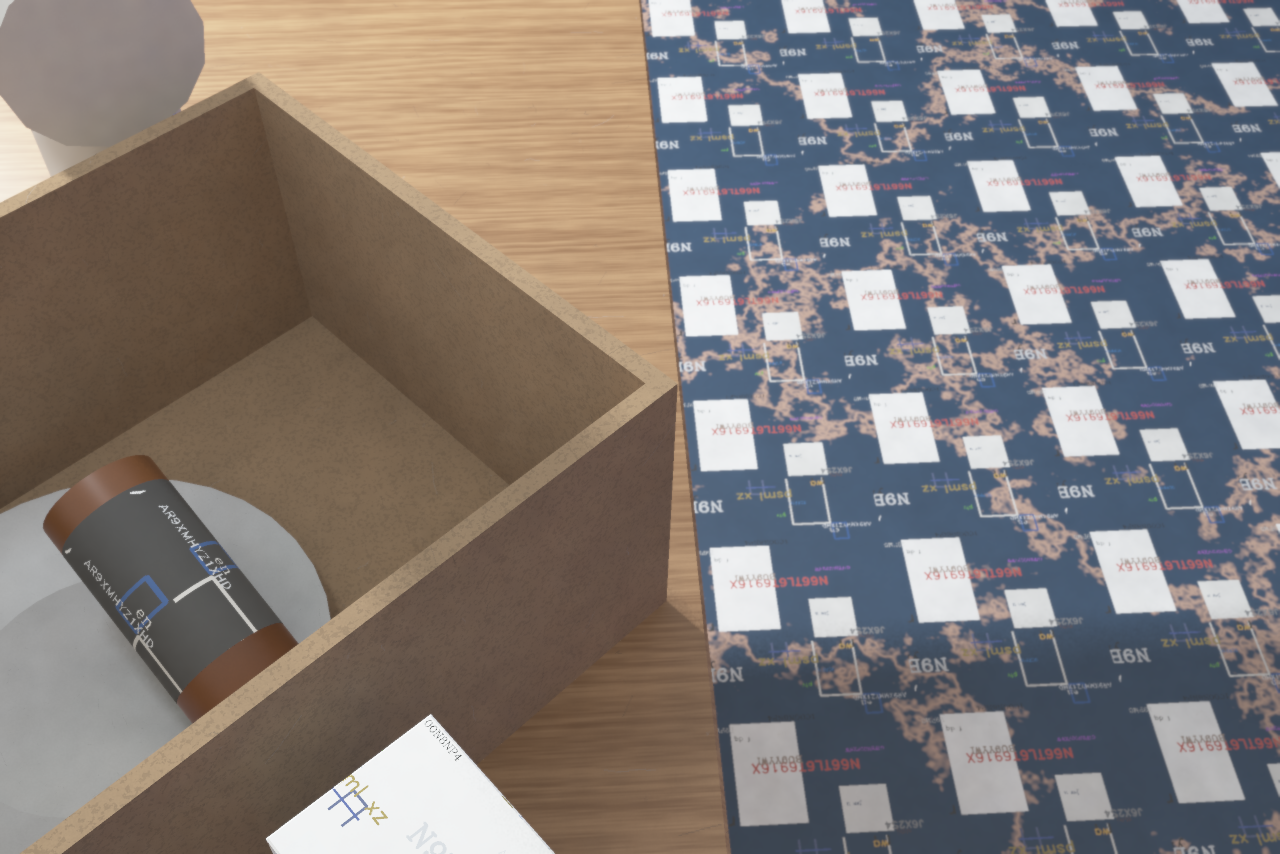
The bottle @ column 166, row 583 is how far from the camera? 58.4 centimeters.
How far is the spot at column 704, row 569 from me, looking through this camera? 147.3 centimeters.
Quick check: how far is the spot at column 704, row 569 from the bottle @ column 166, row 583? 93.6 centimeters.
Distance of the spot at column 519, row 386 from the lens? 65.1 centimeters.
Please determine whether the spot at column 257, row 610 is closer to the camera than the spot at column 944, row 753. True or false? True.
